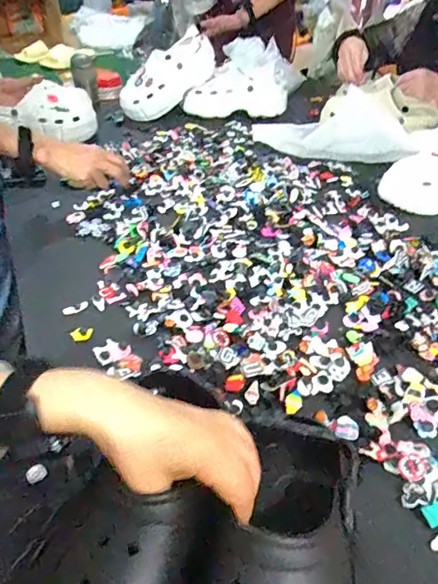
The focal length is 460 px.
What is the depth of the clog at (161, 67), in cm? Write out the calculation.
Endpoints: (124, 113), (209, 41)
Actual size ~ 28.6 cm
Apparent size = sqrt((209 - 124)**2 + (113 - 41)**2) = 111 px
Distance = focal length * actual size / apparent size = 460 * 28.6 / 111 = 118.5 cm
